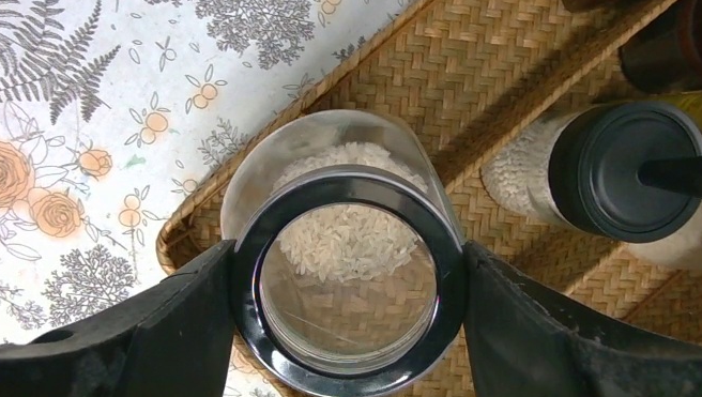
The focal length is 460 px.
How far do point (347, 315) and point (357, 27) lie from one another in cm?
20.6

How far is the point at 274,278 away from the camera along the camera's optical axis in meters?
0.129

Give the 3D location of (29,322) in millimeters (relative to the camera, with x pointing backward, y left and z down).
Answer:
(-283, 198, 76)

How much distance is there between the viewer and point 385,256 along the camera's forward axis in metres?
0.131

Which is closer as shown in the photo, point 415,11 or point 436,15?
point 415,11

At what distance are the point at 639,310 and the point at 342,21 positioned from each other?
27.4cm

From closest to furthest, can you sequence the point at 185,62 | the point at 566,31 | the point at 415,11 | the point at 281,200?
the point at 281,200
the point at 415,11
the point at 185,62
the point at 566,31

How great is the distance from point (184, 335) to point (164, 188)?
0.211 meters

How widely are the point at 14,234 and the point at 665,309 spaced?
0.413m

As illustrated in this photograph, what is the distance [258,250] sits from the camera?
124 mm

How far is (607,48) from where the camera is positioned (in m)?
0.236

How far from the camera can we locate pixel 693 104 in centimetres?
21.4

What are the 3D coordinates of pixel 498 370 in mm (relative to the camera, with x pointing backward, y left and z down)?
(-101, -32, 38)

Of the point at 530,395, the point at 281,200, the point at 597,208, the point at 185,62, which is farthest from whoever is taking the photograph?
the point at 185,62

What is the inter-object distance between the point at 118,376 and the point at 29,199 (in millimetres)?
265

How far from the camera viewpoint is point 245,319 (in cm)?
12.5

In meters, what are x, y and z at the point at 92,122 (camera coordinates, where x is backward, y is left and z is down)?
(-0.275, 0.155, -0.046)

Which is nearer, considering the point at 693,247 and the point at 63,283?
the point at 693,247

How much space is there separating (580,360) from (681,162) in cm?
14.6

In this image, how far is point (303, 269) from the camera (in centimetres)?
13.2

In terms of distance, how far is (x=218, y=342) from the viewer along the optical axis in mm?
112

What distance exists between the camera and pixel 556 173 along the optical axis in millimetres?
210

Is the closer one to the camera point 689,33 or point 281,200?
point 281,200
